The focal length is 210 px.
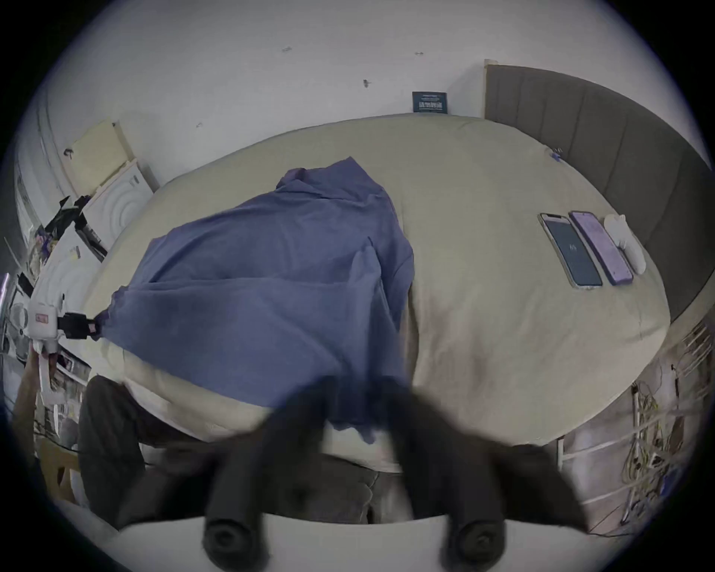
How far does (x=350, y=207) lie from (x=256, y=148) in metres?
0.90

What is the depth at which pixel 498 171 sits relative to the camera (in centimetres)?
33.0

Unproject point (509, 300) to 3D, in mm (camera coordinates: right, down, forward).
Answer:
(166, 16, 193)

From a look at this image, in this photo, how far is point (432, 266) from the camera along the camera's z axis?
0.767 ft

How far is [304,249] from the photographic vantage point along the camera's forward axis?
0.26m

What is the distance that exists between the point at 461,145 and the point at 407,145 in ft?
0.47

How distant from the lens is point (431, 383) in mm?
168

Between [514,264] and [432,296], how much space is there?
0.12 meters

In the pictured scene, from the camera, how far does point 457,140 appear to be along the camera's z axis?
0.45 metres

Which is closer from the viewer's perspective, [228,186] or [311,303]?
[311,303]

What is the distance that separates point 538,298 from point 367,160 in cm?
43.0

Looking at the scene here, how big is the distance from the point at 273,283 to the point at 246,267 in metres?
0.06

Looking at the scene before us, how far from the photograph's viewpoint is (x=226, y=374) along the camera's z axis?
0.17 m

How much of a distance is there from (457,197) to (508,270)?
0.503 ft

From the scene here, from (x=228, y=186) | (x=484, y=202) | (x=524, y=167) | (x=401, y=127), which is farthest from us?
(x=401, y=127)

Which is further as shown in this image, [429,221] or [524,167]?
[524,167]

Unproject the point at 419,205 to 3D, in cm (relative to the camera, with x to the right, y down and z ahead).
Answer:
(9.4, -12.4, 30.0)

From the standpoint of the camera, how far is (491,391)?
0.15 meters

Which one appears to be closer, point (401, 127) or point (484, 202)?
point (484, 202)

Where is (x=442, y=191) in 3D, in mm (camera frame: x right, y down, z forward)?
(141, -159, 313)

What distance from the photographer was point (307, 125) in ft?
2.87

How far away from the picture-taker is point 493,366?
162mm

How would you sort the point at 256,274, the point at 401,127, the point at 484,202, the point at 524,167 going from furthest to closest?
the point at 401,127 > the point at 524,167 > the point at 484,202 > the point at 256,274
